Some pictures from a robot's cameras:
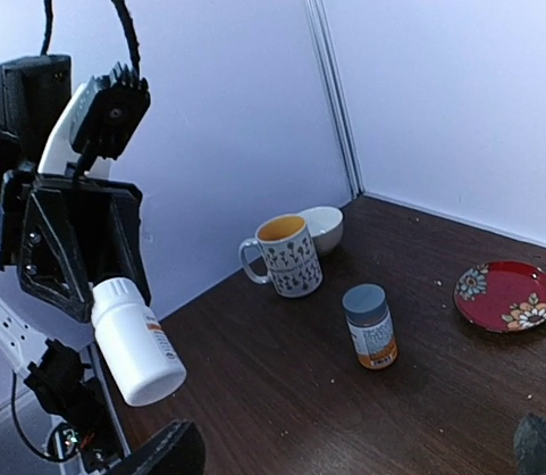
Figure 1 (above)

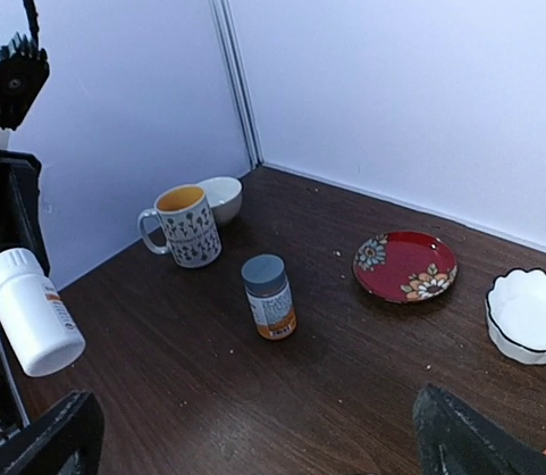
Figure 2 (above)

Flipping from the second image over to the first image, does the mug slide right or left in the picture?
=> right
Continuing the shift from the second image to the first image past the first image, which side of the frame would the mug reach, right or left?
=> right
